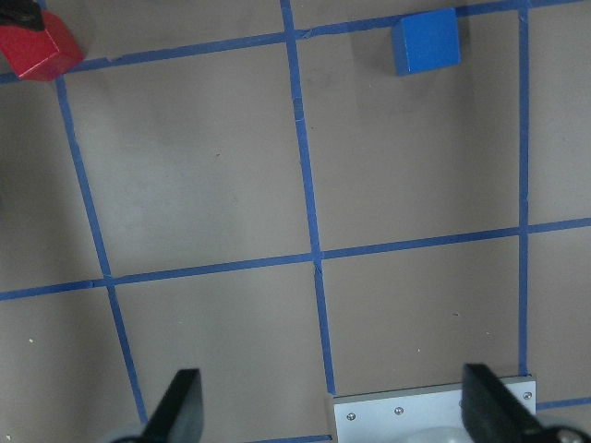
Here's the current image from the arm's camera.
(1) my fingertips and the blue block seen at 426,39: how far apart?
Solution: Roughly 34.2 cm
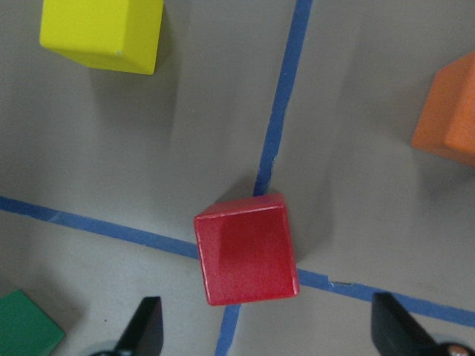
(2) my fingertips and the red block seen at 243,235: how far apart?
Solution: Roughly 3.3 cm
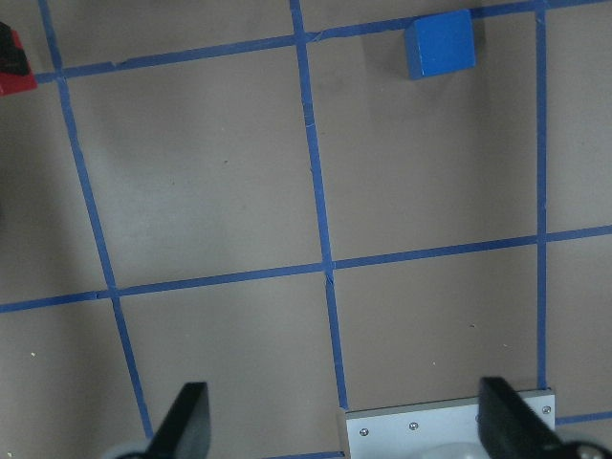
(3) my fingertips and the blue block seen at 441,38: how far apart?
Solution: Roughly 34.4 cm
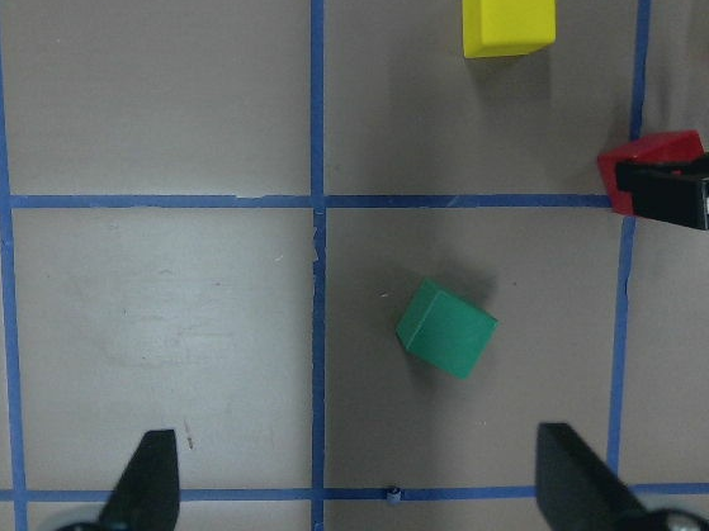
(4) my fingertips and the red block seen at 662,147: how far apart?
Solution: Roughly 35.0 cm
